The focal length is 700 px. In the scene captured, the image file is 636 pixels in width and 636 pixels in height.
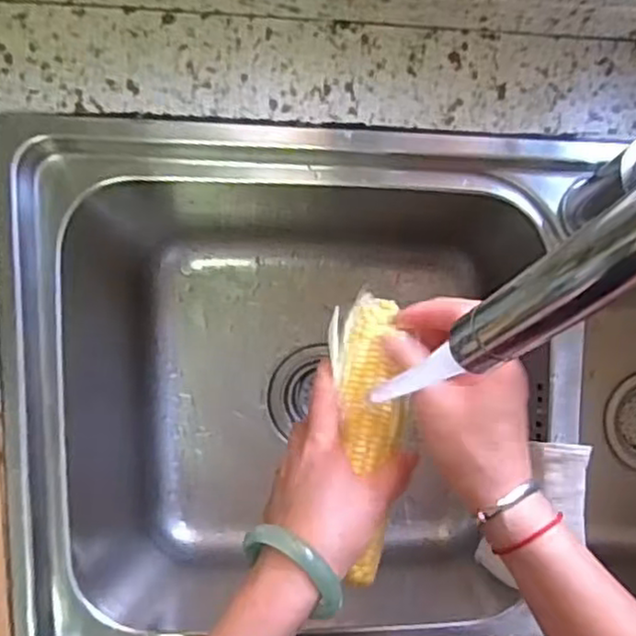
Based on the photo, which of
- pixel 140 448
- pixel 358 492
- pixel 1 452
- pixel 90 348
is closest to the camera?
pixel 358 492

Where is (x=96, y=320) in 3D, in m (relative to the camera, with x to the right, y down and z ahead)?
(-0.171, 0.007, 0.590)

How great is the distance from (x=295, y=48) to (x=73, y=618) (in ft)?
1.423

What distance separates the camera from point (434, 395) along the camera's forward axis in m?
0.383

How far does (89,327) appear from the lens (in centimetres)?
58.0

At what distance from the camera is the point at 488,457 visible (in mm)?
364

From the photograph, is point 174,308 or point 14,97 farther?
point 174,308

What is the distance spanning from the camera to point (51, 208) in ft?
1.743

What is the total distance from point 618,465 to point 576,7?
433mm

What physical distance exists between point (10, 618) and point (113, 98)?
363 mm

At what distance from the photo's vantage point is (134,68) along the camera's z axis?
526 millimetres

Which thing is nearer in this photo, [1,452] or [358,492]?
[358,492]

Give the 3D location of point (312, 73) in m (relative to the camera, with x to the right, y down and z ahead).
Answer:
(0.001, -0.164, 0.523)

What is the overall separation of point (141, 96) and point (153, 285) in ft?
0.682

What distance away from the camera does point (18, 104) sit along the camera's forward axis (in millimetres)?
527

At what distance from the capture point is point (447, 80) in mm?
521

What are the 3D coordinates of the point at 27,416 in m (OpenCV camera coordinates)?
(-0.197, 0.073, 0.510)

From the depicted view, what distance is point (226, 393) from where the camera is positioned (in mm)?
709

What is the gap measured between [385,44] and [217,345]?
0.320 meters

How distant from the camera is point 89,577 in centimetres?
51.6

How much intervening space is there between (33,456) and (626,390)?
55.5 centimetres

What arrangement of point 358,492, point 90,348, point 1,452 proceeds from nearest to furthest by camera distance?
point 358,492 < point 1,452 < point 90,348
